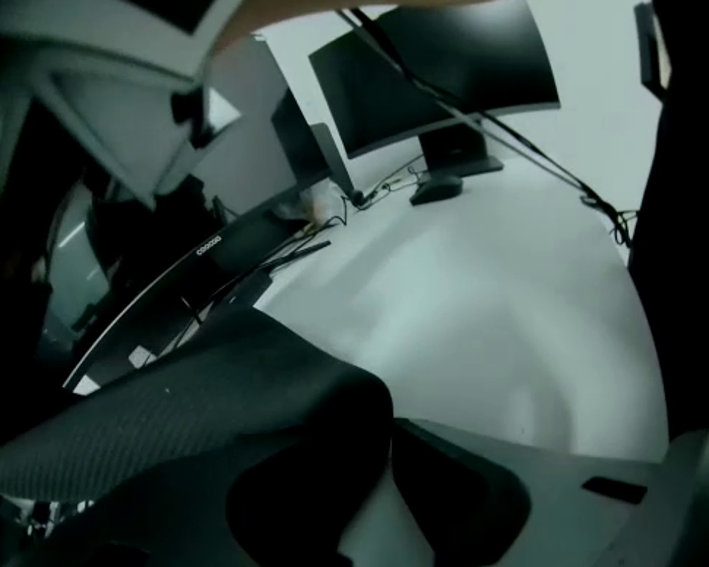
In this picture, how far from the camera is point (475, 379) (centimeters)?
10.7 centimeters

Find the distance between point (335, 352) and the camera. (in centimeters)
17.4 centimeters

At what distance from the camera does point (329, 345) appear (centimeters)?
18.5 centimeters

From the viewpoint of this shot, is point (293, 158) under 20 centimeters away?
no

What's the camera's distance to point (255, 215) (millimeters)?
372 millimeters

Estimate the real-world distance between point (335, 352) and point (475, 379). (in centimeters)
10.9 centimeters

